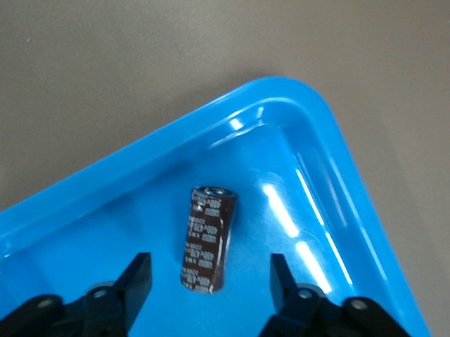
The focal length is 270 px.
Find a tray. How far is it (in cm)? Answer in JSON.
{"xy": [141, 150], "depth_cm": 14.8}
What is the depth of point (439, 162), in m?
0.19
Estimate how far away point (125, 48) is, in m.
0.17
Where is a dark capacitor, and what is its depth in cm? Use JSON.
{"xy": [209, 239], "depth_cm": 15.8}
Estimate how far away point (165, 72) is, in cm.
17.5
